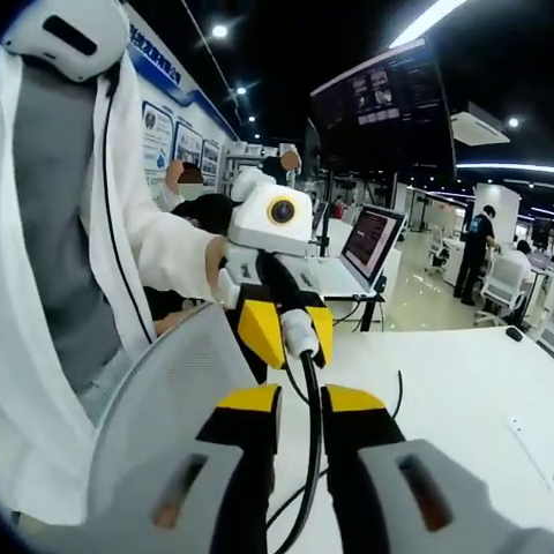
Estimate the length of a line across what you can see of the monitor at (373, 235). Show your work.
Actual size ~ 23.8 cm
Endpoints: (355, 275), (386, 209)
Size in pixels = sqrt((386 - 355)**2 + (275 - 209)**2) = 73 px
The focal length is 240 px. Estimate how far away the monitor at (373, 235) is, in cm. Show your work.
Distance from the camera = focal length * actual size / size in pixels = 240 * 23.8 / 73 = 78.2 cm
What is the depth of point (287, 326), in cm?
14.9
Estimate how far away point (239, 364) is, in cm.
41.9
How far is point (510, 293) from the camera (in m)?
2.04
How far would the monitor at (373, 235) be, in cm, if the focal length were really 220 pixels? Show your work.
Distance from the camera = focal length * actual size / size in pixels = 220 * 23.8 / 73 = 71.7 cm
